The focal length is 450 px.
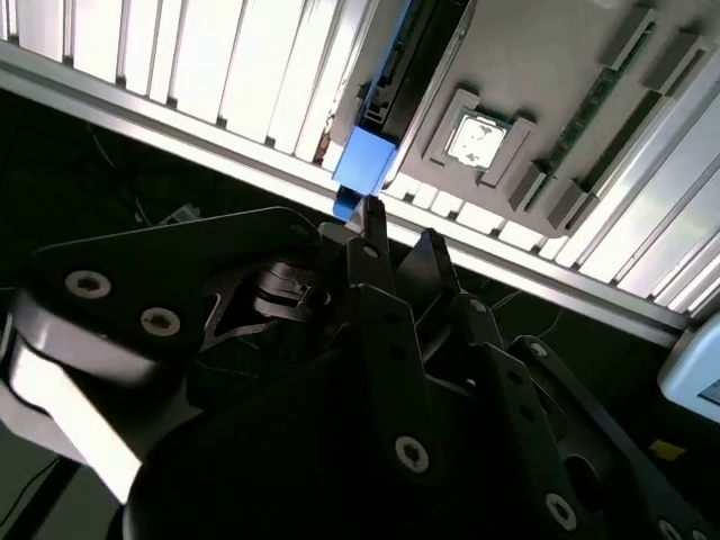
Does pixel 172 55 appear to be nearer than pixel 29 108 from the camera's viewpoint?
Yes

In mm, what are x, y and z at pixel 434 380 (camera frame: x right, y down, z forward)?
(16, 24, 93)

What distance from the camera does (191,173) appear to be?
1.244m

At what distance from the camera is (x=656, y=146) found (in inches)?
12.88

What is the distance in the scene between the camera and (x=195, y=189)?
49.86 inches

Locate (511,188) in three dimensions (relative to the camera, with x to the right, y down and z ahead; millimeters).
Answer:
(117, -61, 341)

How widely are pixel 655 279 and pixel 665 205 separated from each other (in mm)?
71

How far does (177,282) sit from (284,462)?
1.47 inches

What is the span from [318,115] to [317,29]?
0.189 ft

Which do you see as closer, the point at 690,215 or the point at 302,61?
the point at 302,61

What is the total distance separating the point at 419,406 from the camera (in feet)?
0.243

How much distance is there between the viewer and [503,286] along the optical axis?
4.551ft

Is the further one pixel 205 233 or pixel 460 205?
pixel 460 205

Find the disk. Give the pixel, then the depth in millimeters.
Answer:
[362,158], 187 millimeters

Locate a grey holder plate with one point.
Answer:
(540, 68)

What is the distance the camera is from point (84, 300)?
6.8cm

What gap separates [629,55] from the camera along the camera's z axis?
27.2cm

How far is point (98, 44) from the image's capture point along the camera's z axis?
1.050 feet

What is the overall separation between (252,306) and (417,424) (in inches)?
2.13
